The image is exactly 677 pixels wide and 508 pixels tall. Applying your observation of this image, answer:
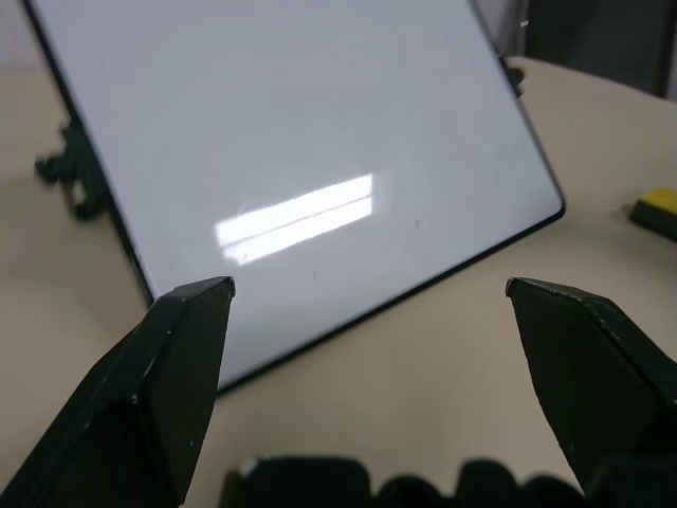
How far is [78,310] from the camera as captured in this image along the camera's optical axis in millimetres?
199

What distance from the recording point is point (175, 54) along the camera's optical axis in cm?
19.5

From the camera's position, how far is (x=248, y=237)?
0.188m

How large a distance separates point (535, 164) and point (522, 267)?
0.259ft

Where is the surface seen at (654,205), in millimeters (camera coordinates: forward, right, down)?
(292, 227, -36)

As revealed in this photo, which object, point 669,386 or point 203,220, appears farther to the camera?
point 203,220

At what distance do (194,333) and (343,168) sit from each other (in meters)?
0.157

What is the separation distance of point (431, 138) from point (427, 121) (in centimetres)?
1.1

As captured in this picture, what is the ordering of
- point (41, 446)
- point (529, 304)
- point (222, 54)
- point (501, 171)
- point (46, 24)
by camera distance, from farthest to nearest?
point (501, 171) > point (222, 54) > point (46, 24) > point (529, 304) > point (41, 446)

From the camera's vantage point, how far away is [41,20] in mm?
173

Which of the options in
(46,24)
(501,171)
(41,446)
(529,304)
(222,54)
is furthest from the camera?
(501,171)

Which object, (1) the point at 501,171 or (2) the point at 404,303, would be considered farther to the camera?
(1) the point at 501,171

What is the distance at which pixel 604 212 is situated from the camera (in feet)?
1.033

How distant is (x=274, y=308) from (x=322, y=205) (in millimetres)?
58

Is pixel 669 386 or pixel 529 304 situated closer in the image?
pixel 669 386

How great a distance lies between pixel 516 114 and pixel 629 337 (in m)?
0.263

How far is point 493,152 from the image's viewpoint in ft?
0.889

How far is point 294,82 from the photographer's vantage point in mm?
220

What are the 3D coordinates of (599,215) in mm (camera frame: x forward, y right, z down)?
(311, 199, -31)

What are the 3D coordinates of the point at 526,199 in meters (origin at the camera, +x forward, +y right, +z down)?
(0.273, 0.125, -0.038)

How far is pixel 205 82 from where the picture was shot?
0.650 ft

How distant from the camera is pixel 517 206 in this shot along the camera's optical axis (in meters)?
0.268

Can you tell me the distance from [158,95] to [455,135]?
17.2 cm
